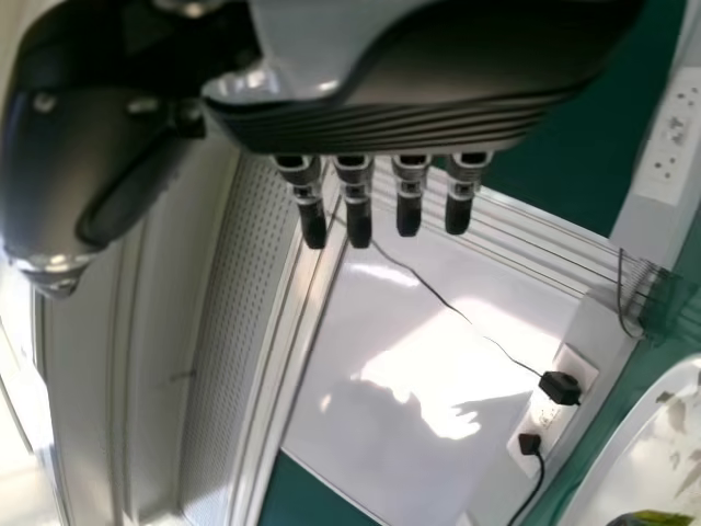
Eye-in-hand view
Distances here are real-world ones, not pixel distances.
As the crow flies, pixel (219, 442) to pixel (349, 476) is 18.7 inches.
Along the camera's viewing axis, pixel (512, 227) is 27.1 inches out.
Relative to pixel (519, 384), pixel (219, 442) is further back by 16.9 inches.
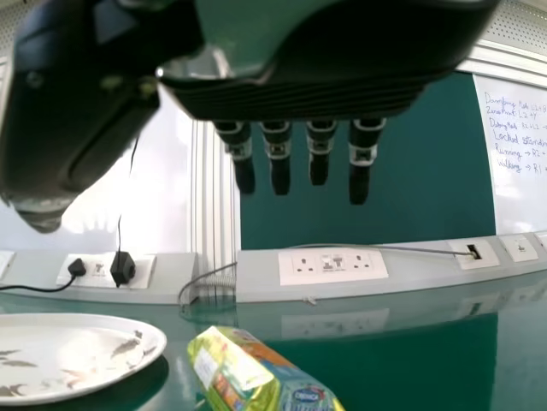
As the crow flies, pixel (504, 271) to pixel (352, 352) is 21.4 inches.
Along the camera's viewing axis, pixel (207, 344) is 8.2 inches out.
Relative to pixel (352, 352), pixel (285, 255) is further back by 13.0 inches.
